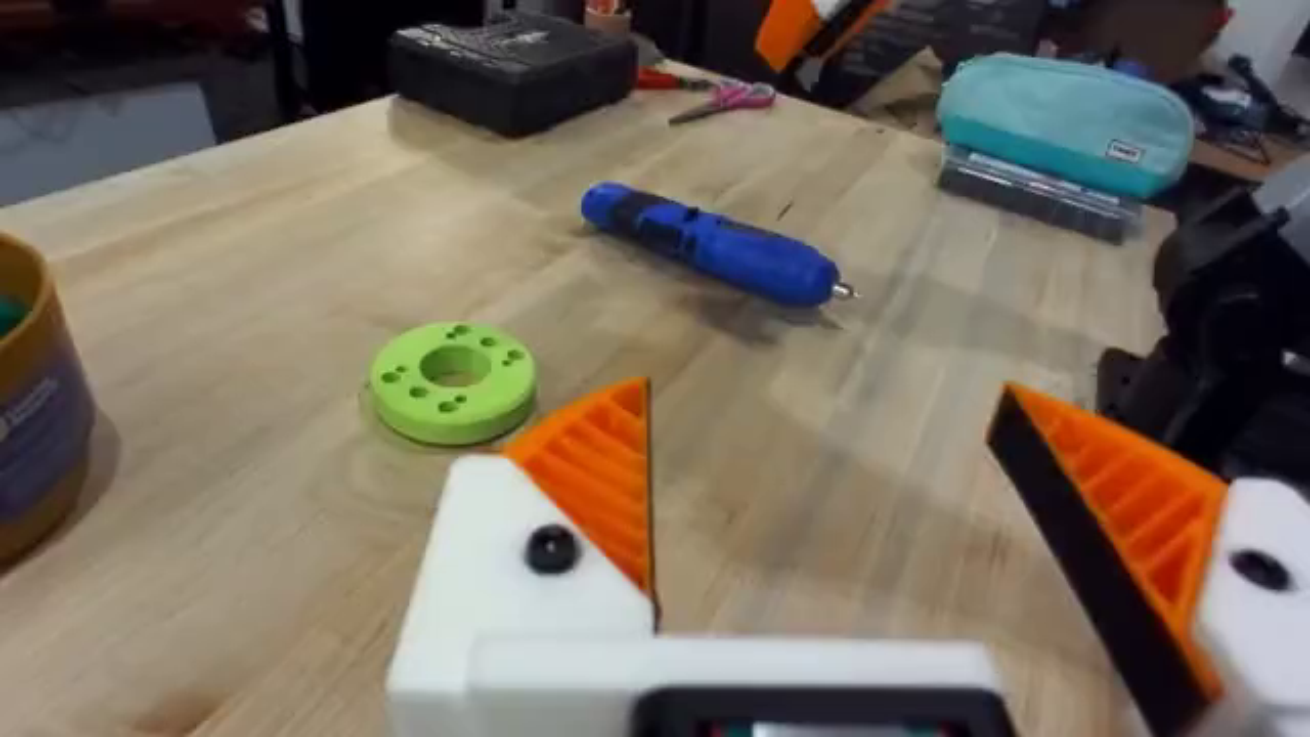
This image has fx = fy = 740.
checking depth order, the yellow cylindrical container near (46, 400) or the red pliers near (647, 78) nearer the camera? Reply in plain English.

The yellow cylindrical container, it seems.

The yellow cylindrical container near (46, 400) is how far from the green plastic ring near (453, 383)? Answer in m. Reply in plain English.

About 0.181 meters.

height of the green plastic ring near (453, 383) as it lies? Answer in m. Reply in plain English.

It's 0.021 meters tall.

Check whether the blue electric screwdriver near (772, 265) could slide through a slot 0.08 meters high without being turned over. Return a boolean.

True

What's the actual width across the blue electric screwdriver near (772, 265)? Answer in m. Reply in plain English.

I'd estimate 0.040 meters.

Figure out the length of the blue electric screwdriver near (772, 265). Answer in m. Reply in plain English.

Around 0.216 meters, longest side.

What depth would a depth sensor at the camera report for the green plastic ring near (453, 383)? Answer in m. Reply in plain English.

Depth: 0.420 meters.

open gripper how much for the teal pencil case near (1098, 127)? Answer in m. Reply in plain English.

Maybe 0.112 meters.

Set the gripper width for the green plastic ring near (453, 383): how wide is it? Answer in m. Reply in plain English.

0.084 meters or so.

